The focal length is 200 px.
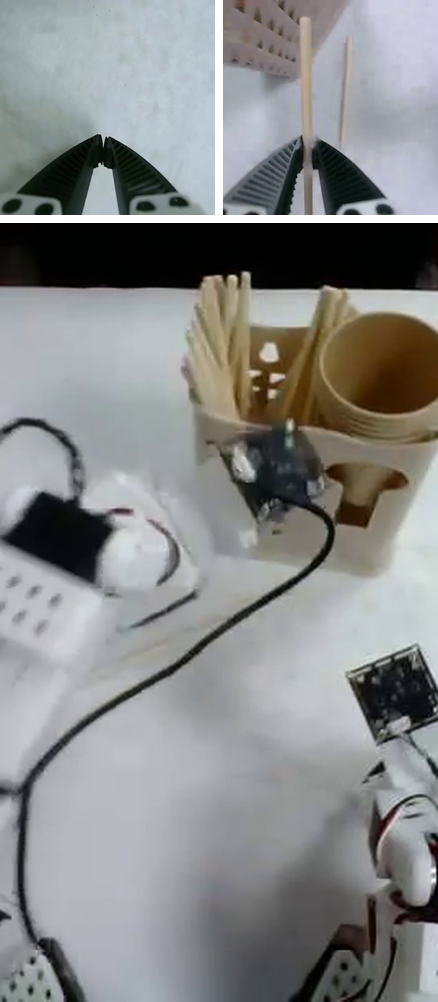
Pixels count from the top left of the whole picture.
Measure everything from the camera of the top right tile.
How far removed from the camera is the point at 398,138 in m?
0.220

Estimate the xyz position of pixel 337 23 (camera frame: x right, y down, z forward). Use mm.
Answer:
(7, -91, 220)

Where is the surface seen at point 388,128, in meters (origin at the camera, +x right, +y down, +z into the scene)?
(0.061, 0.023, 0.221)

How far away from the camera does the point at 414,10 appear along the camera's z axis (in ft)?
0.677

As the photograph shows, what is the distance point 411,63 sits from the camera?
211 mm

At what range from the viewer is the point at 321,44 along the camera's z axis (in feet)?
0.743

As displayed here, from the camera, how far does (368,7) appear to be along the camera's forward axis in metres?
0.213

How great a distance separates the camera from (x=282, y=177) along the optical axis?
0.306ft

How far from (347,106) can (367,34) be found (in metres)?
0.079

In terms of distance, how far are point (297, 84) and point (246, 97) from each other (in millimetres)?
72

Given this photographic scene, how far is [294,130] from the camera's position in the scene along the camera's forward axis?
0.798 ft

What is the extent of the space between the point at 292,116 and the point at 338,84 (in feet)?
0.223

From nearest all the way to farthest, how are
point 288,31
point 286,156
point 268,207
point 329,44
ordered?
point 268,207 → point 286,156 → point 288,31 → point 329,44

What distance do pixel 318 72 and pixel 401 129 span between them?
0.108 m

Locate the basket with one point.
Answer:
[263, 36]

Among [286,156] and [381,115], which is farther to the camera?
[381,115]

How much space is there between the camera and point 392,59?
21.5 cm

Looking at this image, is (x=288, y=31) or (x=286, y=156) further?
(x=288, y=31)
